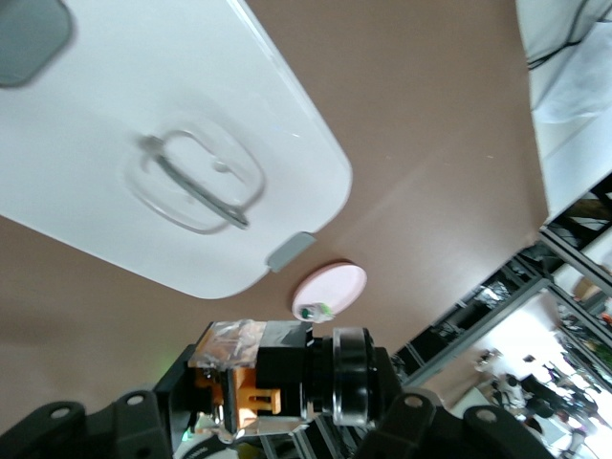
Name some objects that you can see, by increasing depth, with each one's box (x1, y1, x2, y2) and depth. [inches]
1. white plastic bag: [534, 22, 612, 123], 30.6 in
2. pink plate: [292, 262, 367, 319], 32.5 in

